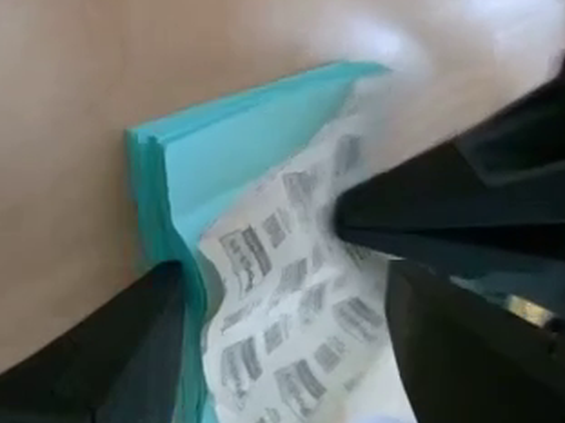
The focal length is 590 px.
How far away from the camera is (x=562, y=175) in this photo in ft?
0.505

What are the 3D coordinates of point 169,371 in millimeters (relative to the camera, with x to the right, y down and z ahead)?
(-17, 24, 90)

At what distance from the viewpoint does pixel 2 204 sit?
92mm

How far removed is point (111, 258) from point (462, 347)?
0.065 metres

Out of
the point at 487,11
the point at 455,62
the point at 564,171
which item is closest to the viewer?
the point at 564,171

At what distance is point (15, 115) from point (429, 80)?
168 millimetres

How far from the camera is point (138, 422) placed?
0.074 m

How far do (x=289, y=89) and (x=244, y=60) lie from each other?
0.046 ft

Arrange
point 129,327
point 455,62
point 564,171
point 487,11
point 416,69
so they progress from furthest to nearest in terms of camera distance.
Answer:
point 487,11
point 455,62
point 416,69
point 564,171
point 129,327

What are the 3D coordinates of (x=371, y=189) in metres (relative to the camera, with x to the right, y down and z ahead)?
(0.025, -0.006, 0.171)

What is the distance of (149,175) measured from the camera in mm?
110

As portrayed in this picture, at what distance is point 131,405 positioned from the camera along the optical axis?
0.229ft

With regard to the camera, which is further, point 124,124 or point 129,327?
point 124,124

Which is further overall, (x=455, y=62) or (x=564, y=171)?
(x=455, y=62)

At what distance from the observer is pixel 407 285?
0.098m

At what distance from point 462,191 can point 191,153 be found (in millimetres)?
83

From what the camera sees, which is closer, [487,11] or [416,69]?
[416,69]

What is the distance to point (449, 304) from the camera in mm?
88

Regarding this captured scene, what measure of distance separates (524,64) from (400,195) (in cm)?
19.1

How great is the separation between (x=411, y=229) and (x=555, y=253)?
3.8 centimetres

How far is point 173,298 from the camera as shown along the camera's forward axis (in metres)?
0.091

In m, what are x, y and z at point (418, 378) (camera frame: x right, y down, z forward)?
(0.021, 0.026, 0.095)

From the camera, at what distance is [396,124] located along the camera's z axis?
20.1 centimetres
